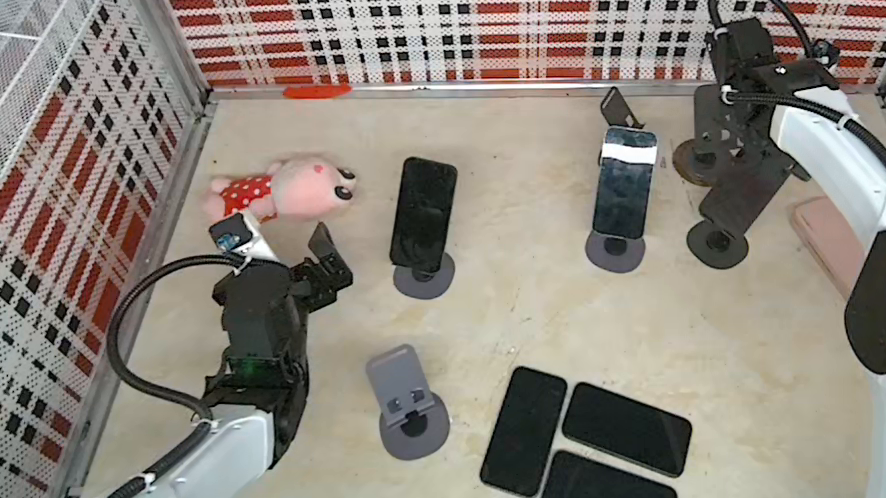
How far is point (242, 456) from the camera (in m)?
0.587
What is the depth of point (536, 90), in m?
1.299
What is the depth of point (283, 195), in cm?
101.2
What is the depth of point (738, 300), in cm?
98.9
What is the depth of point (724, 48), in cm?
77.9
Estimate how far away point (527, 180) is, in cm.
111.8
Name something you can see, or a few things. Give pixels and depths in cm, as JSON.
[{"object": "black phone", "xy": [529, 409], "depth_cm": 88.3}, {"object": "grey stand", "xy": [414, 425], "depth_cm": 87.4}]
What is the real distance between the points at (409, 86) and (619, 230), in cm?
49.8
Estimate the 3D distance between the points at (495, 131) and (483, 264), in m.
0.257
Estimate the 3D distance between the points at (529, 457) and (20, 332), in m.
0.602
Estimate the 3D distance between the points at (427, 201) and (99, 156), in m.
0.468
